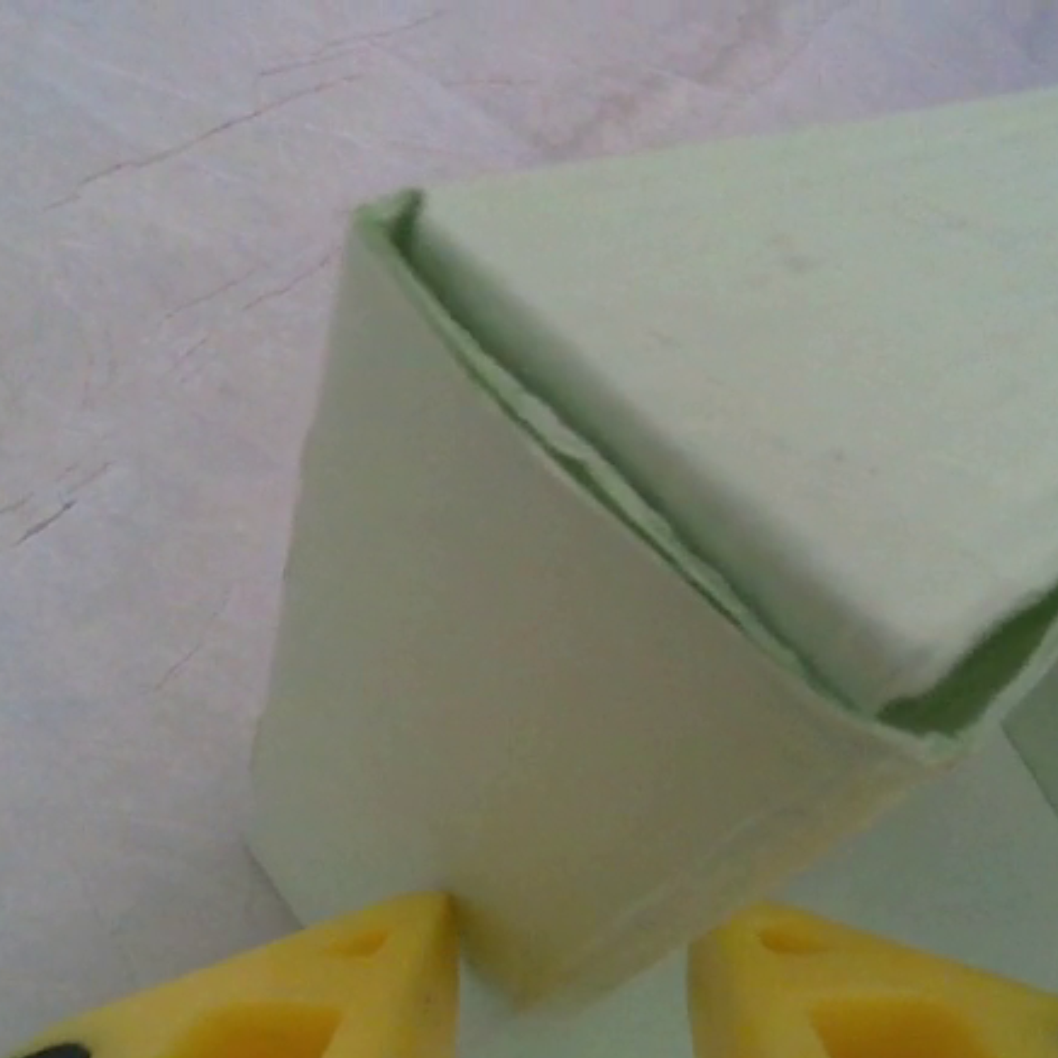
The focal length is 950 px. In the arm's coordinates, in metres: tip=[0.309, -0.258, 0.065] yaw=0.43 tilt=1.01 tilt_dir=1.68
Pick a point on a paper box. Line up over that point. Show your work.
Paper box: pixel (529, 727)
Spot straight below the gripper: (416, 983)
Error right in the picture ≈ -0.020 m, after correcting for the viewing angle (in raw pixels, the point is right of the landing spot)
Error up in the picture ≈ 0.009 m
Picture right, in the arm's axes = (cos(yaw), sin(yaw)) = (cos(0.43), sin(0.43)) = (0.909, 0.417)
Picture up, in the arm's axes = (-sin(yaw), cos(yaw)) = (-0.417, 0.909)
Move = error right × picture right + error up × picture up = -0.020 × (0.909, 0.417) + 0.009 × (-0.417, 0.909) = (-0.022, 0.000) m
Target = tip + move = (0.309, -0.258) + (-0.022, 0.000) = (0.287, -0.258) m
Length of the move = √((-0.022)² + 0.000²) = 0.022 m
Lined up already (within 0.02 m)? 0.022 ≥ 0.02, so no
